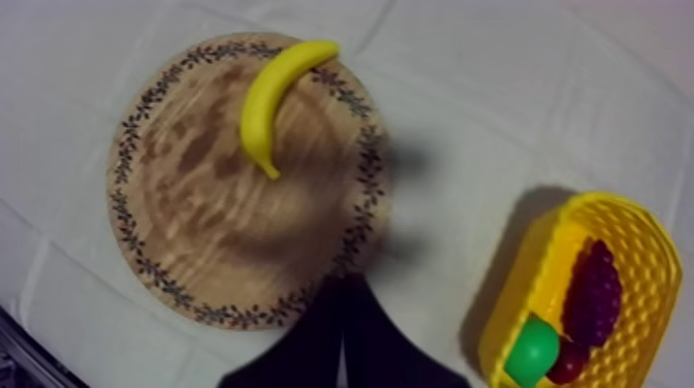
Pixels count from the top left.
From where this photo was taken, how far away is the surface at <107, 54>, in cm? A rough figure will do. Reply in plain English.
I'd say 40 centimeters.
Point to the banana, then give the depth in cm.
<271, 87>, 36 centimeters
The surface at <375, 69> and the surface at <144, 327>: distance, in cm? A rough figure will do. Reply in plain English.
The distance is about 37 centimeters.
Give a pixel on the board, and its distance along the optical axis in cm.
<186, 227>, 39 centimeters
